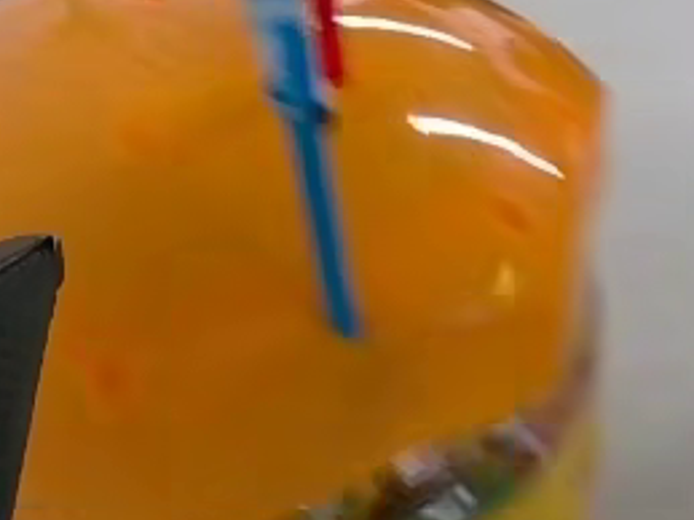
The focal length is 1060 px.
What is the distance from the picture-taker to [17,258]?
0.094 metres

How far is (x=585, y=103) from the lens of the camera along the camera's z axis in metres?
0.181

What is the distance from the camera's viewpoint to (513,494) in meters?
0.165

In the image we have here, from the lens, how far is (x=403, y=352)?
14.6 cm
